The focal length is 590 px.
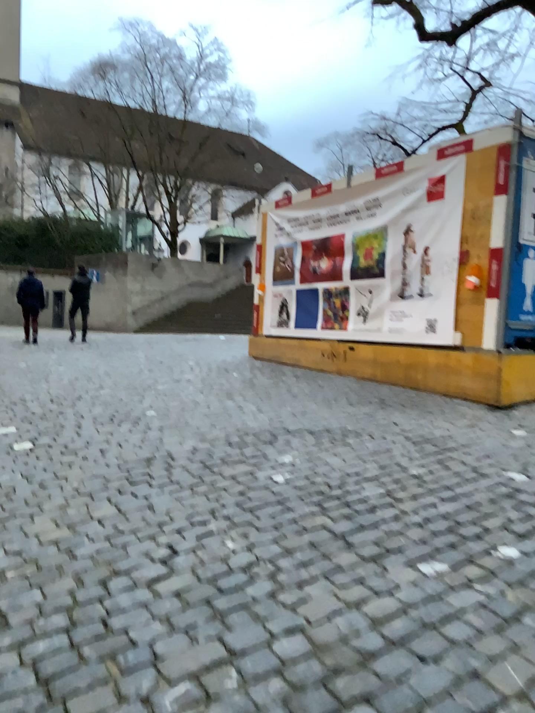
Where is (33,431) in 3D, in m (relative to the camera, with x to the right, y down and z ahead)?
(-1.82, 0.65, 4.59)

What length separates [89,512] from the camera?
313 centimetres

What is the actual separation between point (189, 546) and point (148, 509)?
498 millimetres

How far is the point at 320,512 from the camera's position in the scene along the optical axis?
316cm

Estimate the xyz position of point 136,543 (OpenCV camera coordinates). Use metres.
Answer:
(-0.61, 0.92, 2.78)

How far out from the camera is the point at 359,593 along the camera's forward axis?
7.73 feet

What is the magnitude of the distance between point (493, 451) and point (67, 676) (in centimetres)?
326

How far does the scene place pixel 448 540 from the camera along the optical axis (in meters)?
2.83

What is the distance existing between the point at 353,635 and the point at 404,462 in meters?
2.00

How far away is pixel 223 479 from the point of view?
144 inches

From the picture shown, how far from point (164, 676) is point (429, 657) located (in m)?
0.88

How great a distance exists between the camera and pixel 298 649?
2.01 m

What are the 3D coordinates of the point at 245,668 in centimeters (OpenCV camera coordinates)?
(-7, 104, 191)

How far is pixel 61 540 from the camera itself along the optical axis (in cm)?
281

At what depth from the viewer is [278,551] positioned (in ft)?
8.91

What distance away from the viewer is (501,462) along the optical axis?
3955mm
